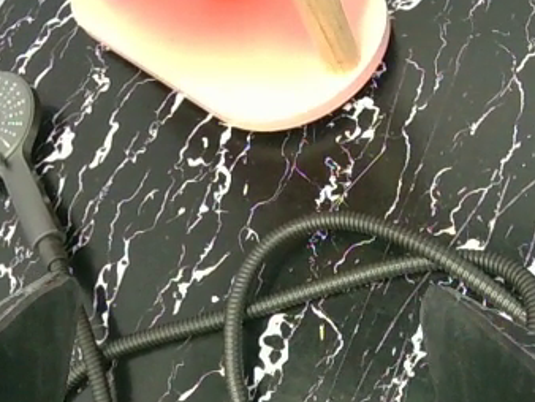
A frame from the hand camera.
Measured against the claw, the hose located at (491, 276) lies right.
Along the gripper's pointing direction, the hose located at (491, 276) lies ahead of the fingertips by 6 in.
